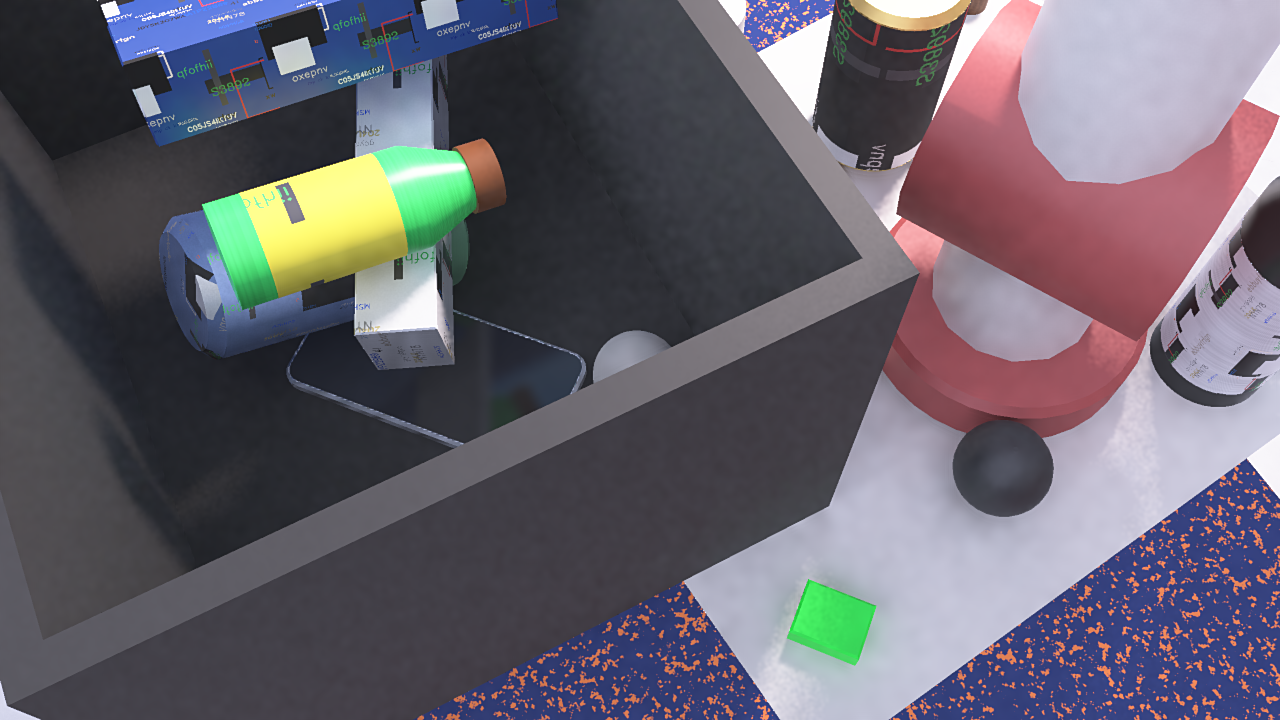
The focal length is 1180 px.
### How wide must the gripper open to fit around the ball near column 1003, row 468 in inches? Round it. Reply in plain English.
2 inches wide.

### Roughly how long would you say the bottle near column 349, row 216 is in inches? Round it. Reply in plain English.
Estimated 5 inches.

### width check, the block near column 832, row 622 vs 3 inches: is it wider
No.

